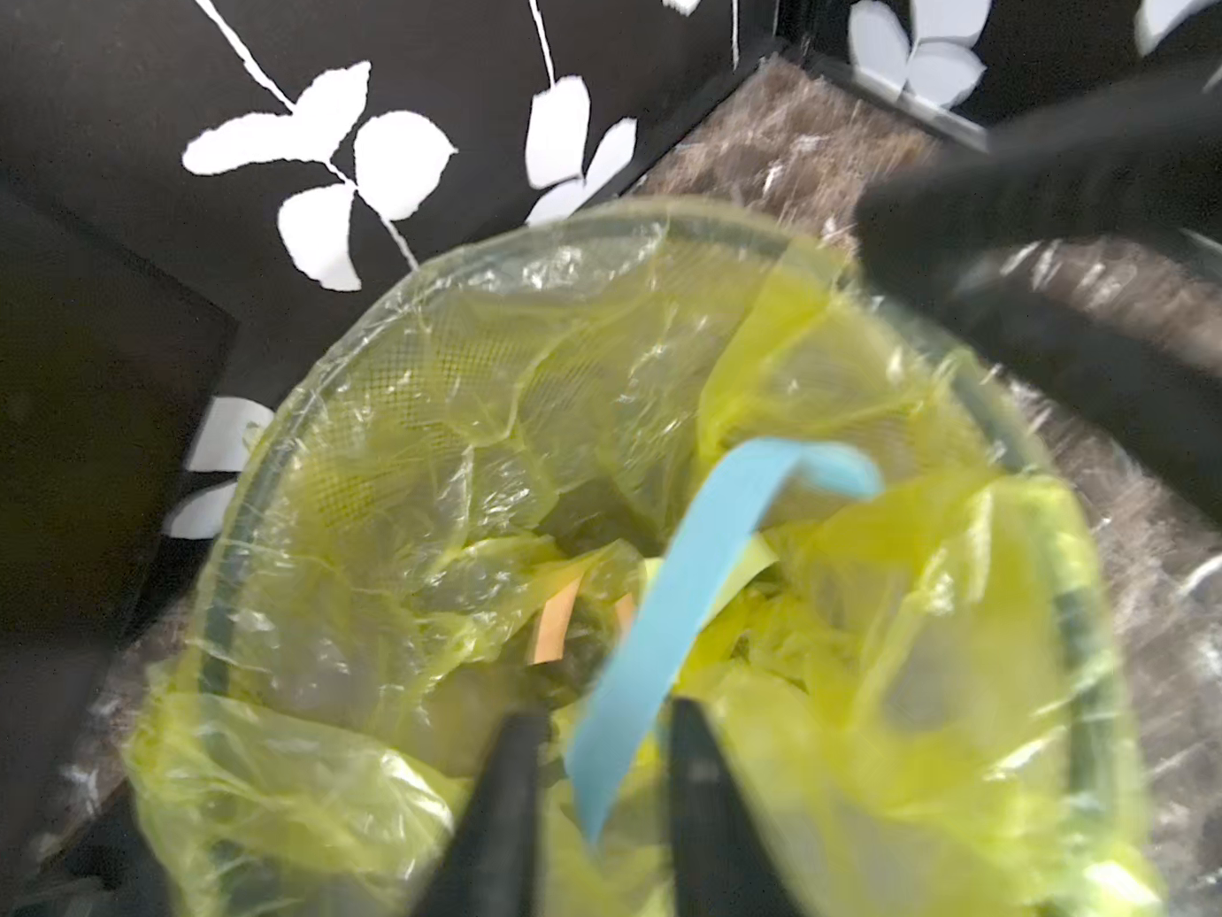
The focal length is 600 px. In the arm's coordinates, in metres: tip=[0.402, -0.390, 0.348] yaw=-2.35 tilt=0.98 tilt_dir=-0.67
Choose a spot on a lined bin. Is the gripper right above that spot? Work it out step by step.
Lined bin: pixel (416, 433)
Going straight down, the gripper lands at: (588, 734)
Offset right in the image ≈ -0.086 m
Offset up in the image ≈ 0.102 m
Image right, in the arm's axes = (cos(yaw), sin(yaw)) = (cos(-2.35), sin(-2.35)) = (-0.703, -0.711)
Image up, in the arm's axes = (-sin(yaw), cos(yaw)) = (0.711, -0.703)
Move = offset right · image right + offset up · image up = -0.086 · (-0.703, -0.711) + 0.102 · (0.711, -0.703) = (0.133, -0.011) m
Goal = tip + move = (0.402, -0.390) + (0.133, -0.011) = (0.535, -0.401) m
Length of the move = √(0.133² + (-0.011)²) = 0.133 m
Lined up (within 0.02 m)? 0.133 ≥ 0.02, so no
